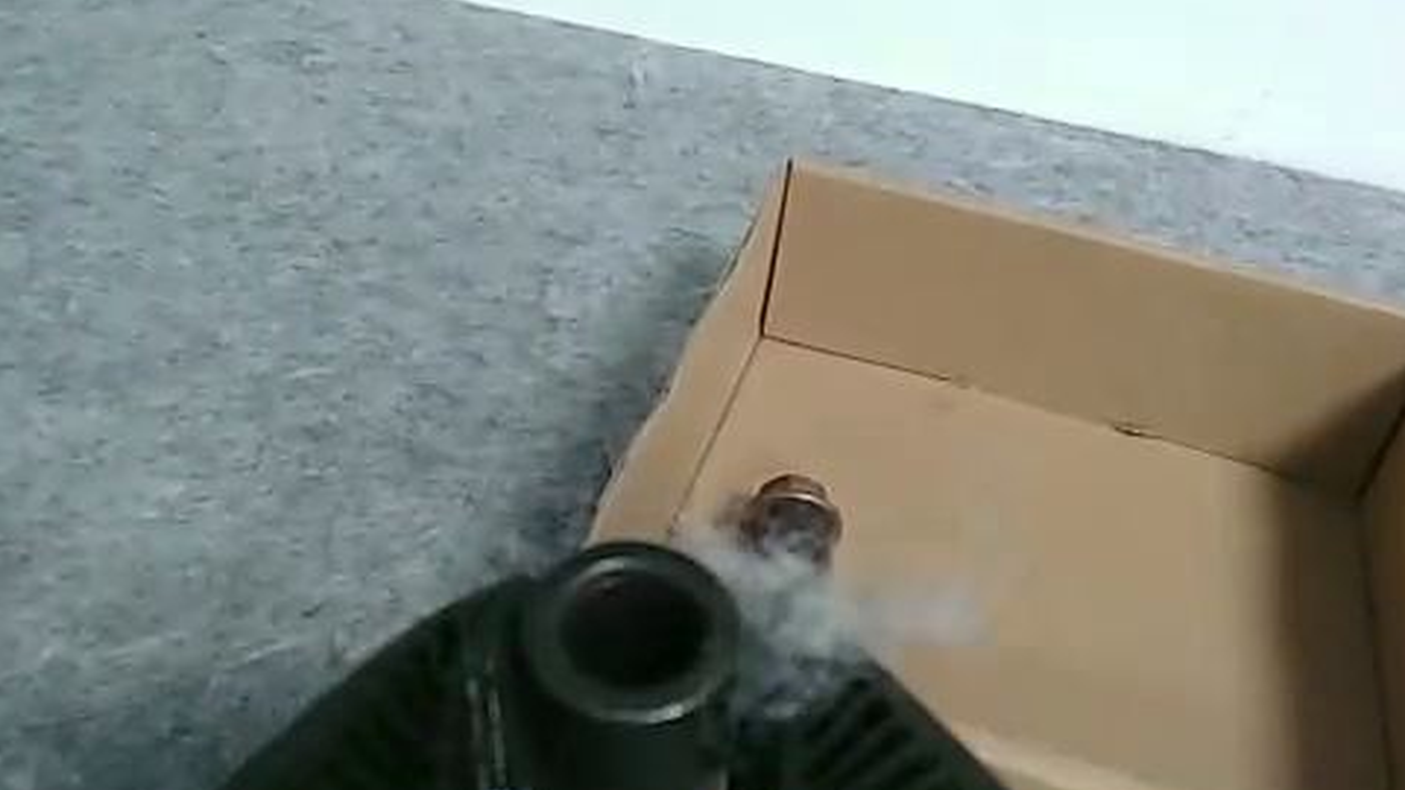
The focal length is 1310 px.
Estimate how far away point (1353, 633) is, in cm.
28.3
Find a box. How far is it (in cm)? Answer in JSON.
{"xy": [1251, 674], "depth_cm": 27.0}
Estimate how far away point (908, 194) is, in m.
0.304
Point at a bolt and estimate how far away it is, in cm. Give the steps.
Location: (791, 513)
Edges: (746, 503), (840, 528)
Size in pixels = sqrt((840 - 746)^2 + (528 - 503)^2) = 97 px
Physical size ≈ 2.0 cm
Depth = focal length * physical size / size in pixels = 1310 * 2.0 / 97 = 27.0 cm
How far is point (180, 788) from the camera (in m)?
0.224
